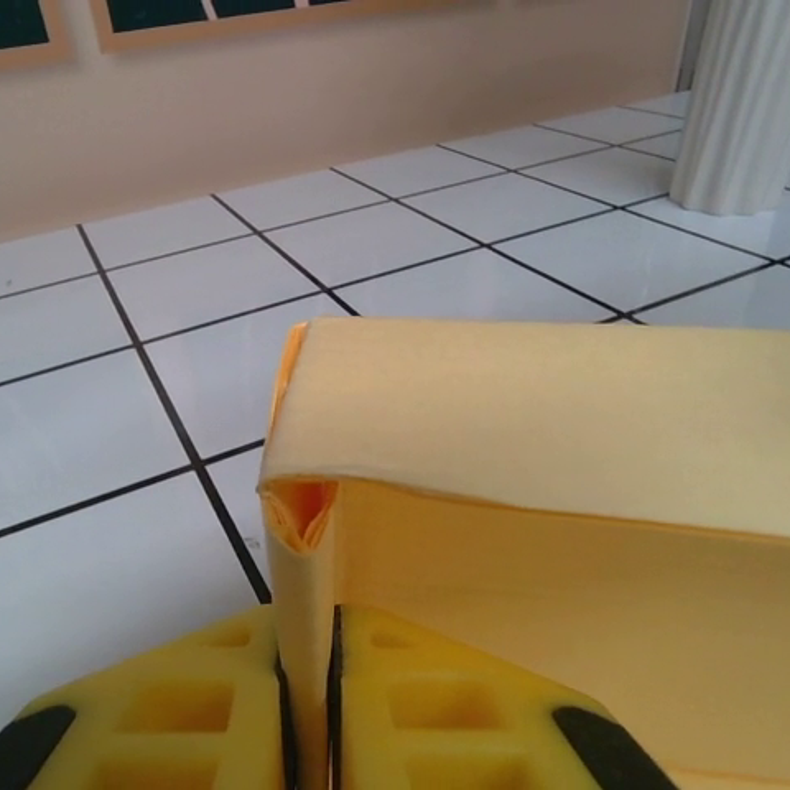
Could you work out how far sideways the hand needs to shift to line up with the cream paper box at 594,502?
Roughly 2.6 cm to the right.

